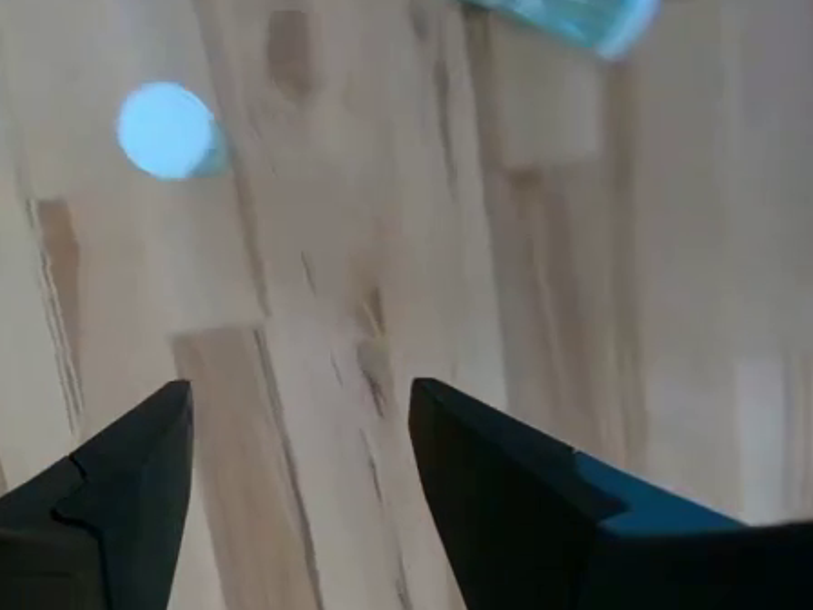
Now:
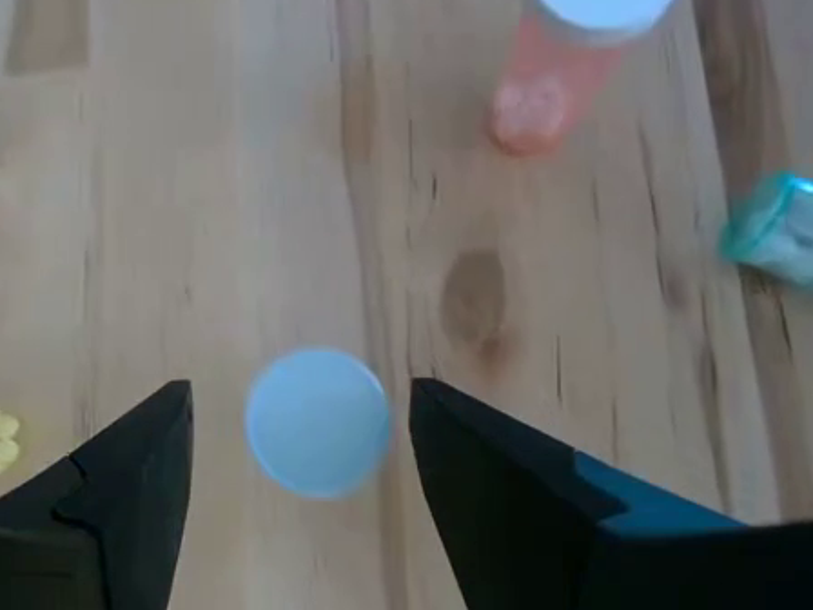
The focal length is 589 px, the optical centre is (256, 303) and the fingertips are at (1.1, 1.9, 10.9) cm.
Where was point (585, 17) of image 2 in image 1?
out of view
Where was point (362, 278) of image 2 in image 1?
[205, 45]
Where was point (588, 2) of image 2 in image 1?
out of view
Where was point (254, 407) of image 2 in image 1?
[128, 126]
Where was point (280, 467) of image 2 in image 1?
[150, 160]
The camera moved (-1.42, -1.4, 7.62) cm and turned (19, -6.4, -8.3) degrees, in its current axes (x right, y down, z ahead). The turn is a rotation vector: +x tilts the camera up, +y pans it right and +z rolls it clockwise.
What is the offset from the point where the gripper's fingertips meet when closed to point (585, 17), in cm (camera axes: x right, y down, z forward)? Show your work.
Same point in image 1: out of view, so can't triangulate
Depth by eye ≈ 10.6 cm
Right of the camera = (x − centre x) × depth ÷ focal length = (585 − 256) × 10.6 ÷ 589 = 5.9 cm
Down from the camera = (y − centre y) × depth ÷ focal length = (17 − 303) × 10.6 ÷ 589 = -5.1 cm
From the fingertips = (right, down, depth) − fingertips = (5.9, -5.1, 10.6) − (1.1, 1.9, 10.9) = (4.8, -7.0, -0.3) cm
Would closing now pinch that exact spot? no
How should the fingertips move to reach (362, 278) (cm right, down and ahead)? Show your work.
Same point in image 1: (205, 45)
Lens distortion: small
Without the rotation = (205, 45) rotated by (-19, 6.4, 8.3) degrees = (294, 255)
Parallax in x = 294 − 362 = -68 px
Pixels from centre = 294 − 256 = 38 px
Depth = (focal length × move right − pixels from centre × move ahead) ÷ parallax = (589 × (-1.42) − 38 × 7.62) ÷ (-68) = (-836.38 − 289.56) ÷ (-68) = -1125.94 ÷ (-68) = 16.6 cm
Right of the camera = (x − centre x) × depth ÷ focal length = (362 − 256) × 16.6 ÷ 589 = 3.0 cm
Down from the camera = (y − centre y) × depth ÷ focal length = (278 − 303) × 16.6 ÷ 589 = -0.7 cm
From the fingertips = (right, down, depth) − fingertips = (3.0, -0.7, 16.6) − (1.1, 1.9, 10.9) = (1.9, -2.6, 5.7) cm
Would closing now pinch that exact spot? no
